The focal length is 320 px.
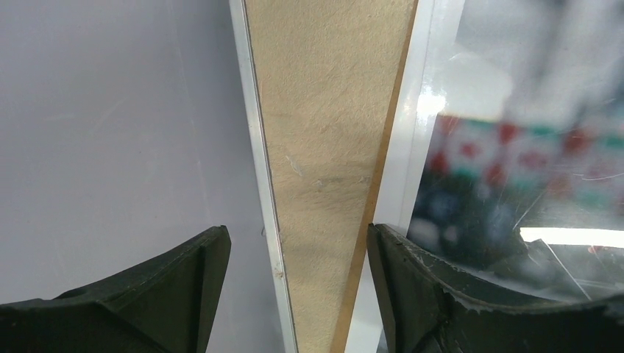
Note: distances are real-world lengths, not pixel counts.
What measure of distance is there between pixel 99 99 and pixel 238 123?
7.6 cm

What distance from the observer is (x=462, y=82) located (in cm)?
12.4

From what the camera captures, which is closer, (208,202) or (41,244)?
(41,244)

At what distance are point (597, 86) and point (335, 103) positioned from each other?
97mm

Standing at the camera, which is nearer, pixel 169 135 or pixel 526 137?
pixel 526 137

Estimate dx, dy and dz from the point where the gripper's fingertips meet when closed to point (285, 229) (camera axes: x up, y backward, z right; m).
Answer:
(-0.004, -0.035, -0.010)

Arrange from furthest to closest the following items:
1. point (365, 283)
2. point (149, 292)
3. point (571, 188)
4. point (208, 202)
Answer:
point (208, 202), point (365, 283), point (571, 188), point (149, 292)

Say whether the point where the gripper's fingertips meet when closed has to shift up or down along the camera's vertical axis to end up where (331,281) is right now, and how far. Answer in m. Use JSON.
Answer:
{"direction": "down", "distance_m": 0.032}

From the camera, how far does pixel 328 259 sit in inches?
6.84

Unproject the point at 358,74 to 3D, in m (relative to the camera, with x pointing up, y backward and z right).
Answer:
(0.047, -0.142, 0.019)

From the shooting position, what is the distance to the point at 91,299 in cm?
6.3

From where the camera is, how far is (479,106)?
12.3 centimetres

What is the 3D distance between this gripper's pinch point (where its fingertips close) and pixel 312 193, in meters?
0.027

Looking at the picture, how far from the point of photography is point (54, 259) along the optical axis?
12.9cm

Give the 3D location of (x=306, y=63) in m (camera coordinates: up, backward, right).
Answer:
(0.056, -0.152, -0.005)

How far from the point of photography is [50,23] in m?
0.123

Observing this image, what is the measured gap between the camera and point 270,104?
0.167m

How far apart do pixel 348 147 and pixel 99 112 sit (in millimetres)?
115

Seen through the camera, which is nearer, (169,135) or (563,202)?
(563,202)

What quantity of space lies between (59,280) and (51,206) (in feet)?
0.103

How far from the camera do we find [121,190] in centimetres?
15.2

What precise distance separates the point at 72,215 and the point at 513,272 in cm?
18.9

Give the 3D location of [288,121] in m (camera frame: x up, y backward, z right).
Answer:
(0.030, -0.165, -0.015)

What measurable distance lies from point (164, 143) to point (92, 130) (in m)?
0.036

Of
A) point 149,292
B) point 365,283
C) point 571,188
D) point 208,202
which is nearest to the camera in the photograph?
point 149,292

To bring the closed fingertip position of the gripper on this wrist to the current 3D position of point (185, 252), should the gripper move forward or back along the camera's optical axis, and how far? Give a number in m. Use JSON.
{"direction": "back", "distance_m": 0.044}

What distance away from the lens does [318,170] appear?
164 mm
